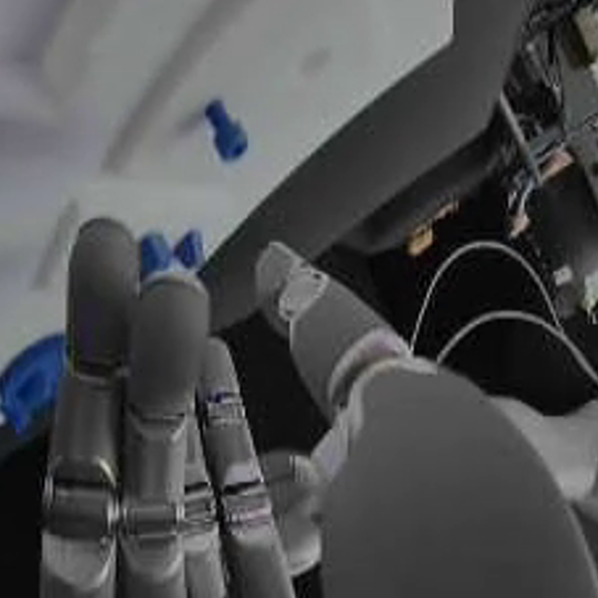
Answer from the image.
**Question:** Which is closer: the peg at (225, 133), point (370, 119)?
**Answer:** The peg at (225, 133).

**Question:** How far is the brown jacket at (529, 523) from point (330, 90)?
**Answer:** I don't see any brown jacket in this image.

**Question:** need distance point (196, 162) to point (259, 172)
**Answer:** 2.8 inches.

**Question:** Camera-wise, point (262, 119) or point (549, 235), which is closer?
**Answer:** Point (262, 119).

